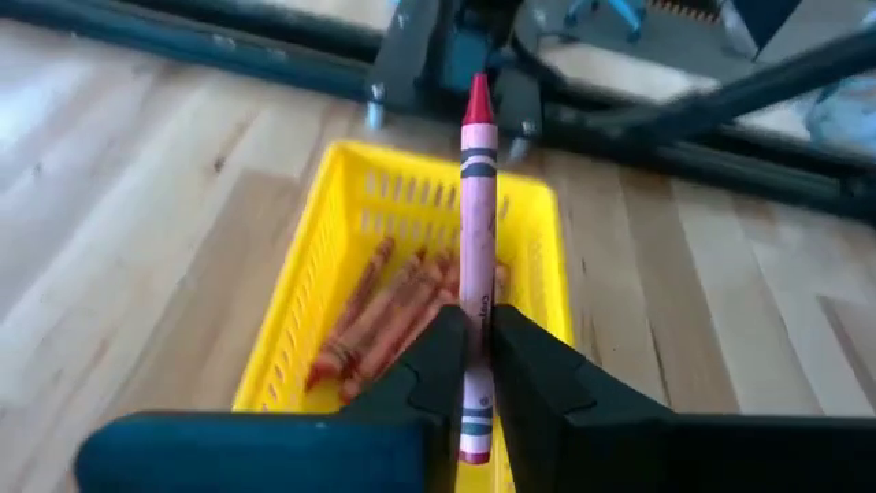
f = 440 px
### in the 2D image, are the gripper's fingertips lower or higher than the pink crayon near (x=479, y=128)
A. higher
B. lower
B

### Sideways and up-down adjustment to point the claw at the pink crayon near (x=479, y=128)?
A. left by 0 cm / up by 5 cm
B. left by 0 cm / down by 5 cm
A

